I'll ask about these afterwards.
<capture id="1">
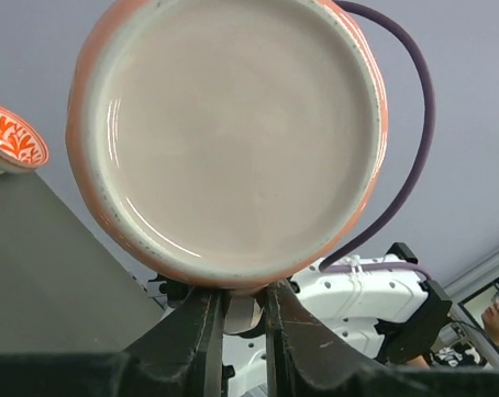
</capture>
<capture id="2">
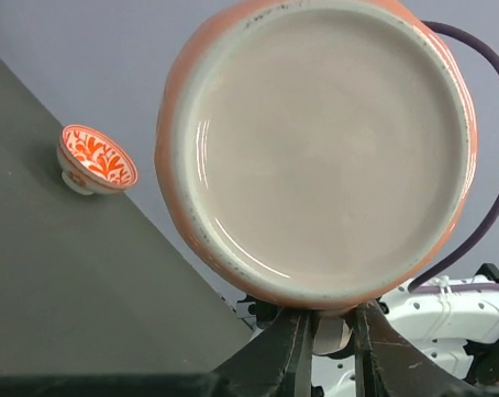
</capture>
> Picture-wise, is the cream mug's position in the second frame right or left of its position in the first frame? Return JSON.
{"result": "right"}
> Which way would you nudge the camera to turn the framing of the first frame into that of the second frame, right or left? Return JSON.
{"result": "left"}
